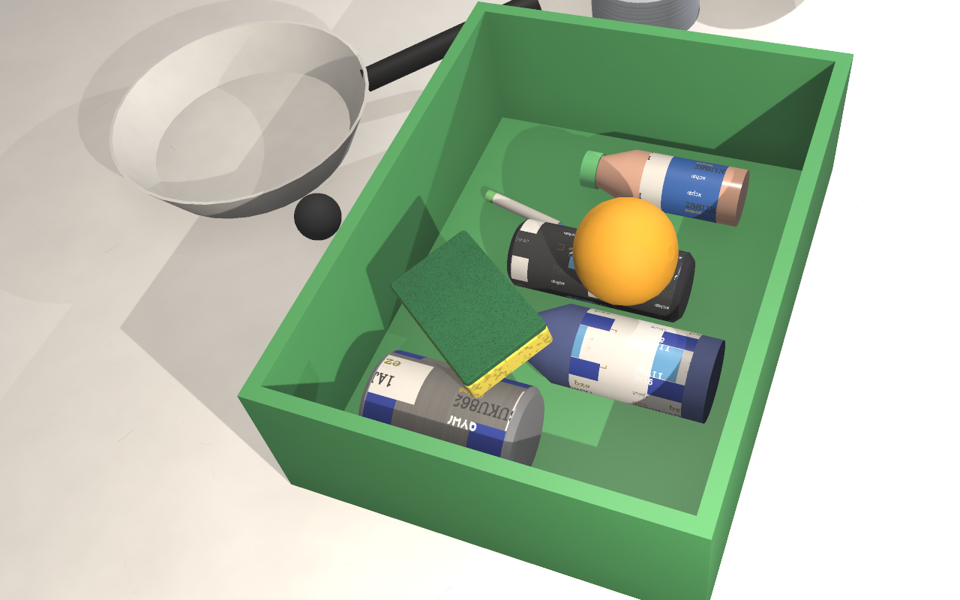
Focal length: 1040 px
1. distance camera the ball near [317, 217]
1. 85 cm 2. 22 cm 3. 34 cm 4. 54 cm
1
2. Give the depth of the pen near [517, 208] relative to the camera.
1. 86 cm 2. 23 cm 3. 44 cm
1
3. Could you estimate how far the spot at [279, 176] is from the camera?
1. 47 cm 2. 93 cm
2
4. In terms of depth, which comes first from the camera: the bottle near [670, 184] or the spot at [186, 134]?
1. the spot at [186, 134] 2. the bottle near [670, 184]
2
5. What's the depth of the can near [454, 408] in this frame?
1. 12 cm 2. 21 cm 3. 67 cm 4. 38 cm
3
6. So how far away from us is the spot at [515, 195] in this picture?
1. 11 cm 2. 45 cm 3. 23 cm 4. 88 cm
4
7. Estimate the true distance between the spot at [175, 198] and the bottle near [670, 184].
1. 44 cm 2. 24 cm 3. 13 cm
1
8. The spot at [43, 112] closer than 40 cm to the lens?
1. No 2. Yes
1
